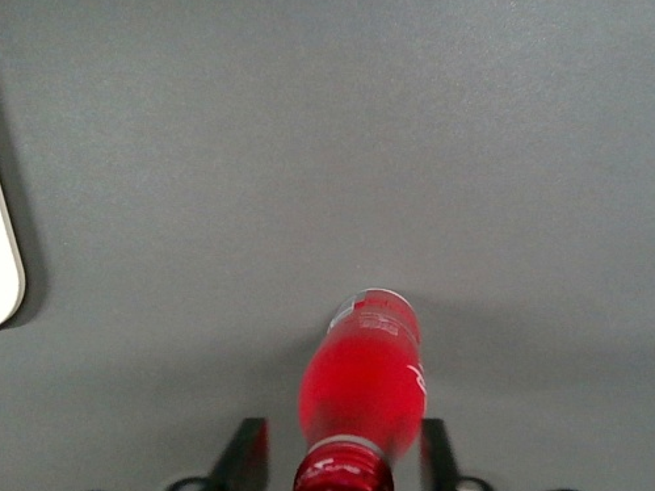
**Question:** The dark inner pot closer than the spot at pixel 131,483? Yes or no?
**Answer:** The camera can't see the dark inner pot from here.

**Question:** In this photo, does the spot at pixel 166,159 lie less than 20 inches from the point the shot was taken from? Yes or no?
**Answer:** Yes.

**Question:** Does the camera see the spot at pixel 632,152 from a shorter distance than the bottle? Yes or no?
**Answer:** No.

